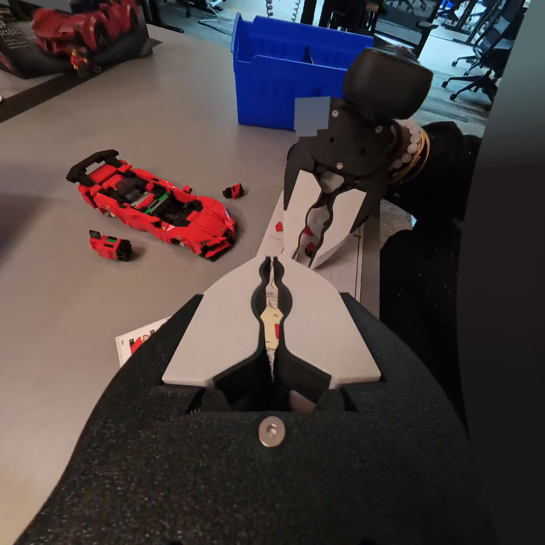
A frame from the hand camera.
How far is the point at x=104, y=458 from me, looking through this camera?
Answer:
4.9 centimetres
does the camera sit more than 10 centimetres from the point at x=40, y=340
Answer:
Yes
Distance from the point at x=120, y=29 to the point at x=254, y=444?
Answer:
72.4 centimetres
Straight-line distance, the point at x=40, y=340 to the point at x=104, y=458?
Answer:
21.2 centimetres
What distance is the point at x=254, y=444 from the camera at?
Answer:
4.8 centimetres
